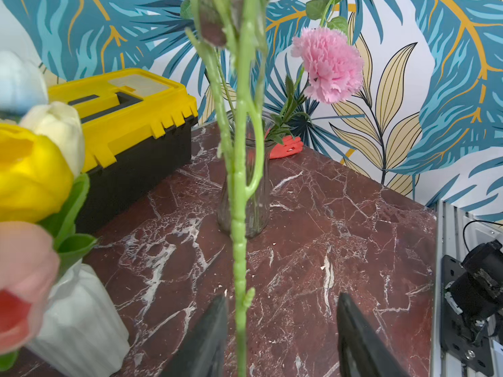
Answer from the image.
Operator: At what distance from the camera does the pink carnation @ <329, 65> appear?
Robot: 0.190 m
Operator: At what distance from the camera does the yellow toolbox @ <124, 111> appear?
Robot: 0.368 m
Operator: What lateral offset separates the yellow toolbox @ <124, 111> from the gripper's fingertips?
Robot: 0.252 m to the left
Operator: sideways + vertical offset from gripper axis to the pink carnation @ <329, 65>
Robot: 0.040 m to the right, then 0.077 m up
